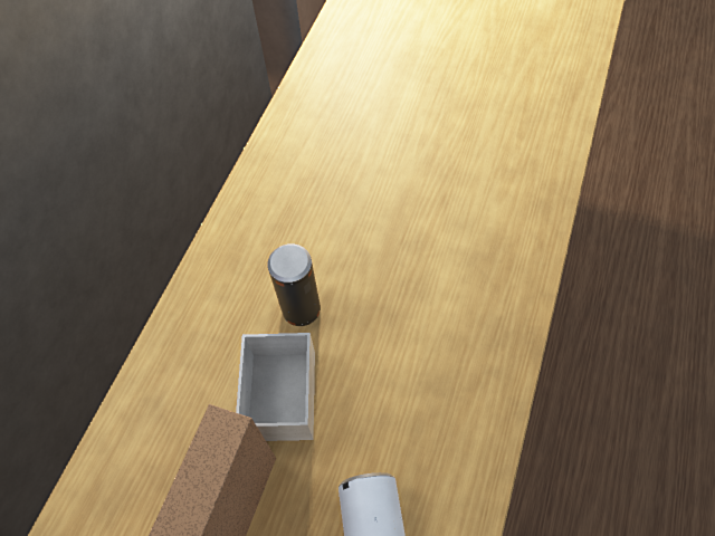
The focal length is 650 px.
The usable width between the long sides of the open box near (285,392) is 7.8 centimetres.
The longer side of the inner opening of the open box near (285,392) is 10.9 centimetres.
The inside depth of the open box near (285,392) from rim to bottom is 6.2 centimetres.
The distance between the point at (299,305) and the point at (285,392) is 11.4 centimetres.
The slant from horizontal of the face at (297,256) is 0°.
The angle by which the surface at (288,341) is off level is 89°.
